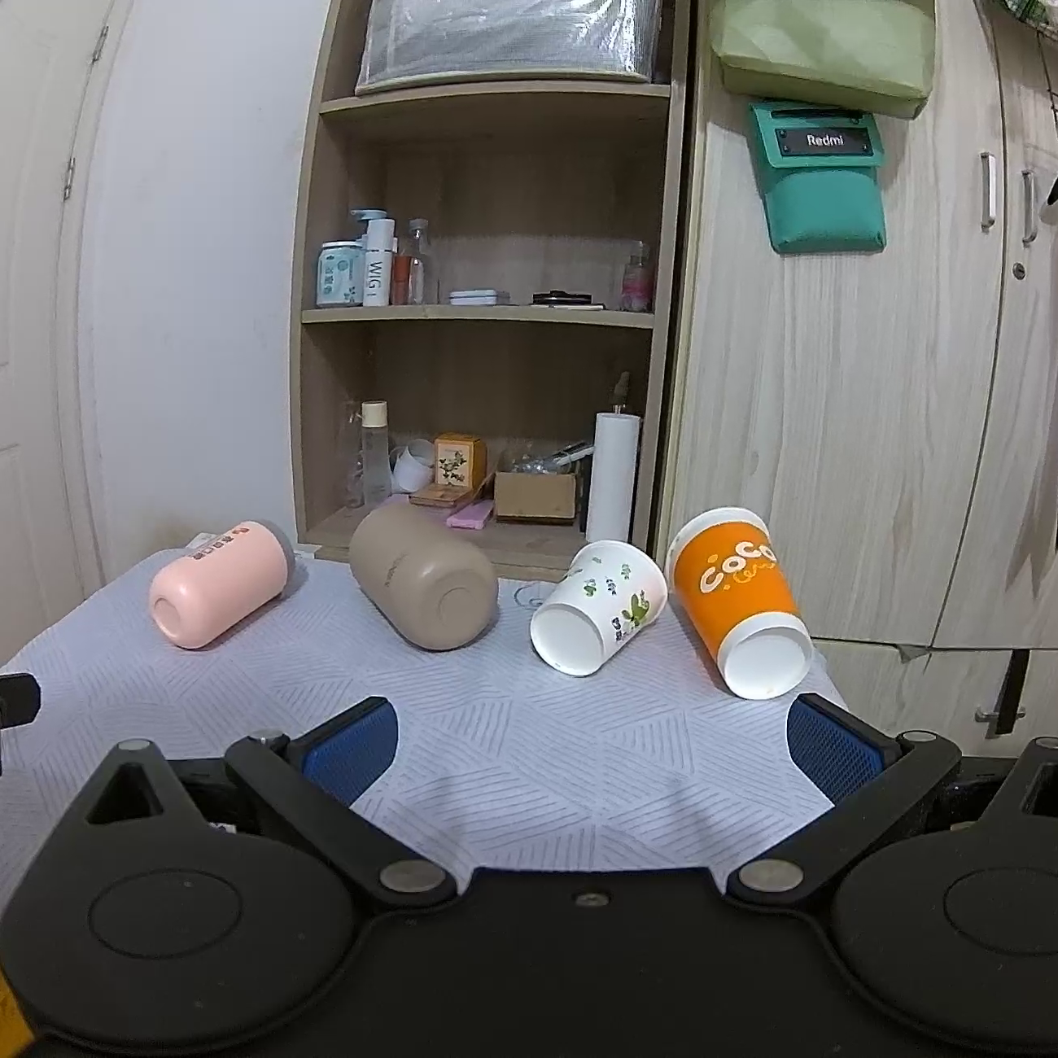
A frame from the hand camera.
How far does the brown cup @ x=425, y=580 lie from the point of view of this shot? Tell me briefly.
Looking through the camera, the brown cup @ x=425, y=580 is about 37.0 centimeters away.
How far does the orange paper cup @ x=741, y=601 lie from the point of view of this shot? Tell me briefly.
Looking through the camera, the orange paper cup @ x=741, y=601 is about 37.8 centimeters away.
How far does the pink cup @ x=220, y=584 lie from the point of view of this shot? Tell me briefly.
Looking through the camera, the pink cup @ x=220, y=584 is about 36.0 centimeters away.
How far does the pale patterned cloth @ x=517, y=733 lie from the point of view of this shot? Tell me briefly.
Looking through the camera, the pale patterned cloth @ x=517, y=733 is about 32.6 centimeters away.
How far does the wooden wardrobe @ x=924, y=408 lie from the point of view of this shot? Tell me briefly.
Looking through the camera, the wooden wardrobe @ x=924, y=408 is about 62.3 centimeters away.
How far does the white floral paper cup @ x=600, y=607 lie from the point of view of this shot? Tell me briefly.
Looking through the camera, the white floral paper cup @ x=600, y=607 is about 37.3 centimeters away.
